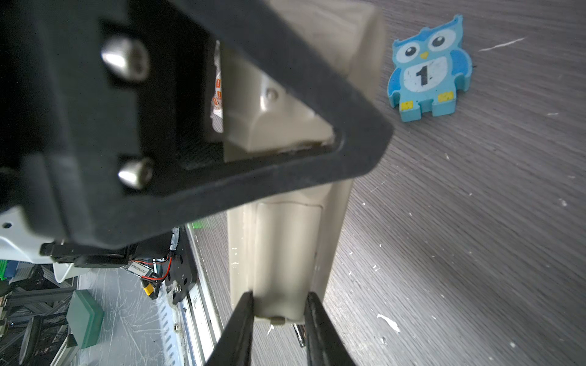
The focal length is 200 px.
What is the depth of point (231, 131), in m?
0.064
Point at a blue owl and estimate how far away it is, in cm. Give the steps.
Pixel: (432, 62)
Edges: (420, 31), (437, 116)
Apparent size = √((437 - 420)² + (116 - 31)²) = 87 px
Real size ≈ 7.1 cm
Distance from the camera = focal length × real size / apparent size = 200 × 7.1 / 87 = 16.3 cm
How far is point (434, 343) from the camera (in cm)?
14.0
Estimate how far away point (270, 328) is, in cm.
21.9
